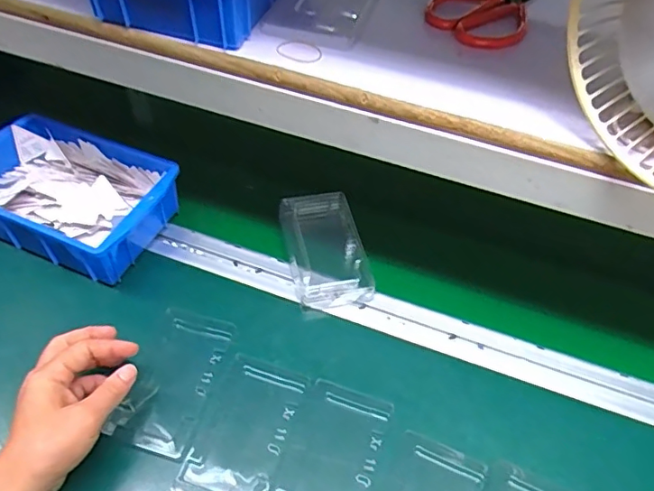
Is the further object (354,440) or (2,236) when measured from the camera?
(2,236)

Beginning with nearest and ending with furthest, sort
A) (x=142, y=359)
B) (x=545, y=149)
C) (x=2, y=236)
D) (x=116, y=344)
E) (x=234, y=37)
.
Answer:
1. (x=545, y=149)
2. (x=234, y=37)
3. (x=116, y=344)
4. (x=142, y=359)
5. (x=2, y=236)

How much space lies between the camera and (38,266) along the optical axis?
0.557 metres

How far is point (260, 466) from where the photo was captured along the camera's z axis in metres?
0.436

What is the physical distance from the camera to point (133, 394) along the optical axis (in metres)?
0.477

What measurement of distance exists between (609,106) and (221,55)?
0.273 meters

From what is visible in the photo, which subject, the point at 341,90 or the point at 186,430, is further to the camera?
the point at 186,430

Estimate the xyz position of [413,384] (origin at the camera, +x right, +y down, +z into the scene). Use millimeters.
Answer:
(79, 127, 490)

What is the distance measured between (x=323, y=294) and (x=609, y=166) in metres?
0.280

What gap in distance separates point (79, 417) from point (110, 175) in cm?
28.5

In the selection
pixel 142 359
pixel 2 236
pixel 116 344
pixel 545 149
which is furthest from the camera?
pixel 2 236

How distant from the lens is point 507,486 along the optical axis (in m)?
0.435

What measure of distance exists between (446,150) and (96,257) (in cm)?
46.3

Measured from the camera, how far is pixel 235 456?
1.441 ft

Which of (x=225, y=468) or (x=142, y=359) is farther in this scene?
(x=142, y=359)

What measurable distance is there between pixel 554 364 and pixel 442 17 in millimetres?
334

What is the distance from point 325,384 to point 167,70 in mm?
292

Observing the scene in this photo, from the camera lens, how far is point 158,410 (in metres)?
0.468

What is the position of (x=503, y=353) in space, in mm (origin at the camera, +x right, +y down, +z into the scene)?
(172, 105, 526)

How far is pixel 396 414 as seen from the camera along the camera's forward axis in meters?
0.467

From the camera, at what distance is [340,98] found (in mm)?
394

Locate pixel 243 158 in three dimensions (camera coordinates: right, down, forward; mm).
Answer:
(-98, -101, 630)

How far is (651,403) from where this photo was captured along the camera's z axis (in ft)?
1.634
